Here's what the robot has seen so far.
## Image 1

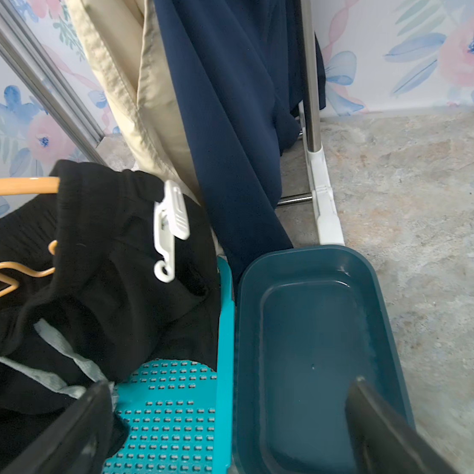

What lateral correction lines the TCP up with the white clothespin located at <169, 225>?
Roughly 4.9 cm to the left.

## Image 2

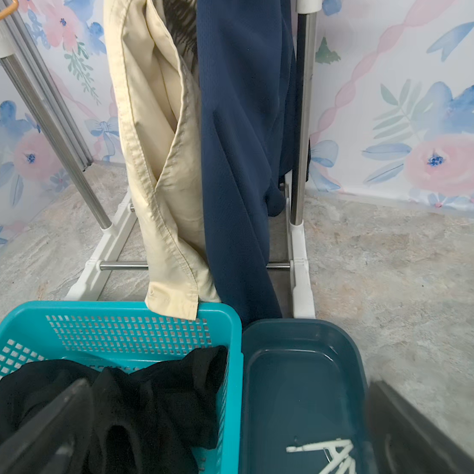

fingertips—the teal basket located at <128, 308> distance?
The teal basket located at <128, 308> is 34.7 cm away.

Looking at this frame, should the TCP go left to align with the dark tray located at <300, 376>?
nope

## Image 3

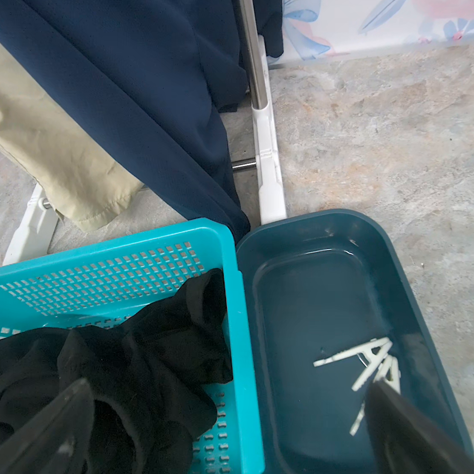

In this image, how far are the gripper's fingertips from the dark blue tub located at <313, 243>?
27.6 cm from the fingertips.

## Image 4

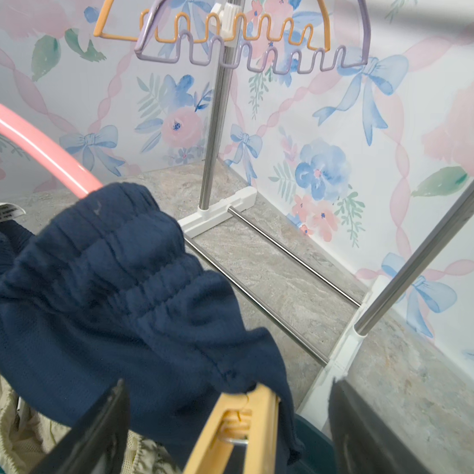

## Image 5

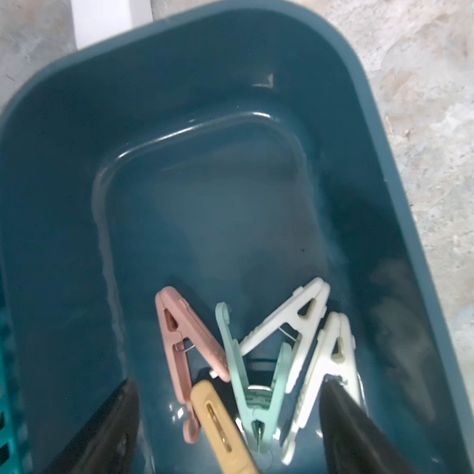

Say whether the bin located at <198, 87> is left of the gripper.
yep

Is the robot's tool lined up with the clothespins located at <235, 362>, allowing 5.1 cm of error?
yep

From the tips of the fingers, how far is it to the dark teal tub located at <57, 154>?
14.4 cm, roughly.

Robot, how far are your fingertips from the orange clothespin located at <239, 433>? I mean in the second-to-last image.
approx 2.0 cm

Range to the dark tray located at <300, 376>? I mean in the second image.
I'd estimate 41.0 cm.

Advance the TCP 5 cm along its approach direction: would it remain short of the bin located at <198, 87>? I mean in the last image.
yep

